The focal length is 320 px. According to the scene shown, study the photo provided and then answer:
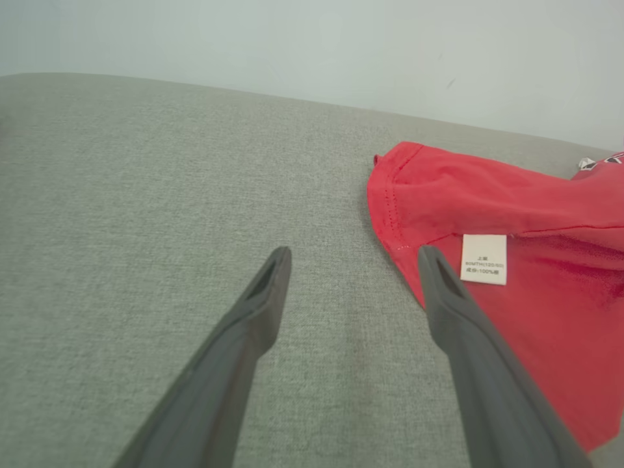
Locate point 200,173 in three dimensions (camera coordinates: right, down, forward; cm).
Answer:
(-7.7, -4.2, 23.1)

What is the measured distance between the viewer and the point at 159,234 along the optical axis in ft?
0.627

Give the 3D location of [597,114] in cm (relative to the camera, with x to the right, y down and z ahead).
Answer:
(52.6, -22.5, 50.7)

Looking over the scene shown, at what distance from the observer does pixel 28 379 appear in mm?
138

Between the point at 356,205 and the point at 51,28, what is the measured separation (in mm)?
544

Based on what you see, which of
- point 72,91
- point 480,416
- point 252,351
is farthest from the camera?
point 72,91

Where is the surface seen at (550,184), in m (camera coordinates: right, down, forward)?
(0.168, -0.035, 0.199)

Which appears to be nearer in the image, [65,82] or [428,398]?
[428,398]

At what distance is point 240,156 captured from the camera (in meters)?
0.250

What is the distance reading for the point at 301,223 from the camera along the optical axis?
0.204m

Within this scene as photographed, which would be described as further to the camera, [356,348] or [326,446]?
[356,348]

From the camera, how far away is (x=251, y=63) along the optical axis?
492 mm

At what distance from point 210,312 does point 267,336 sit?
85 mm

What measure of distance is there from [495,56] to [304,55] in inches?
11.82

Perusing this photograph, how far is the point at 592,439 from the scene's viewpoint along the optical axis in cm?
11.8

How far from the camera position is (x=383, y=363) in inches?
5.83

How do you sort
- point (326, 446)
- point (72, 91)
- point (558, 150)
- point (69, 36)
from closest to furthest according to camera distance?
point (326, 446) < point (72, 91) < point (558, 150) < point (69, 36)

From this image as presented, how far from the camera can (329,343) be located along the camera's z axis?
0.153 metres

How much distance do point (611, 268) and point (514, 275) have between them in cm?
7.5

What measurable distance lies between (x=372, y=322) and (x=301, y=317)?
3.8 cm

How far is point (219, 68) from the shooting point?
1.639 ft

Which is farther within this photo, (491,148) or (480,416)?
(491,148)

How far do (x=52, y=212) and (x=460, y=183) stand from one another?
0.250 meters
